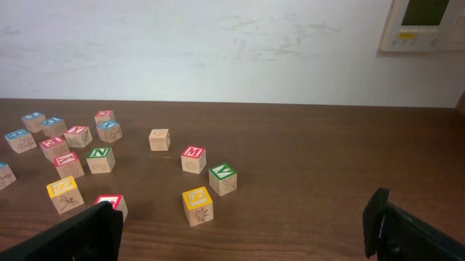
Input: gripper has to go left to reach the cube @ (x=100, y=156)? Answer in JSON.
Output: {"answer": true}
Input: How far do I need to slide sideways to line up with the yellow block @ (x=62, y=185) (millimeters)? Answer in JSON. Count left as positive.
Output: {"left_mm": 224}
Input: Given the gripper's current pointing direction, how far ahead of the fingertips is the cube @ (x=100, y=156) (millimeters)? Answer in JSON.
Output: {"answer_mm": 243}
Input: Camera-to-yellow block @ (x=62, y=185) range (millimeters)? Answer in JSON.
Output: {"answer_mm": 309}
